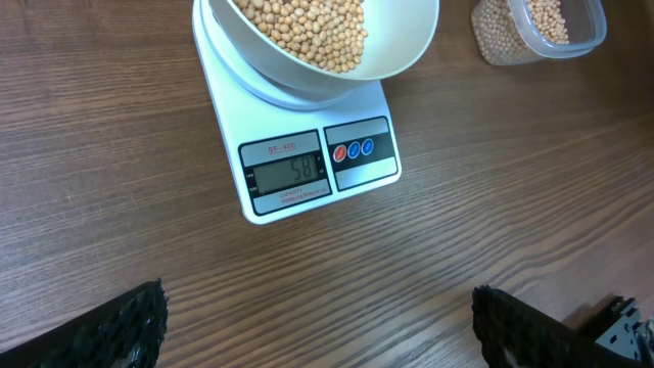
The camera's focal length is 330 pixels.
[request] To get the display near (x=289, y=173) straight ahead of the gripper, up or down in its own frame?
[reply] Move down.
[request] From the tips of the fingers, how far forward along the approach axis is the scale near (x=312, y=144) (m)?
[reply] Close to 0.19 m.
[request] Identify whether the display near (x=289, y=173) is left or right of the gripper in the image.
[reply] Left, that's it.
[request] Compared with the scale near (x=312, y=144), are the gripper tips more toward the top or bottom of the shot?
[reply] The gripper tips are closer to the bottom edge than the scale near (x=312, y=144).
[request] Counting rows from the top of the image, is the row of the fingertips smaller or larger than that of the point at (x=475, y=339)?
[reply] The row number is smaller for the fingertips.
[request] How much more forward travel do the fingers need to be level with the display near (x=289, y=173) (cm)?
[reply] Roughly 17 cm ahead of the tips.
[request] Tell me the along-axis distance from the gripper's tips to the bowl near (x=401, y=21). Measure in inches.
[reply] About 9 in.
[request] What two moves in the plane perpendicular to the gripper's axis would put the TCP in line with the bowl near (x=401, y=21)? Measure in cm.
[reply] Move 6 cm to the right and 7 cm up.
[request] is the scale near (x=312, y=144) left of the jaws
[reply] yes
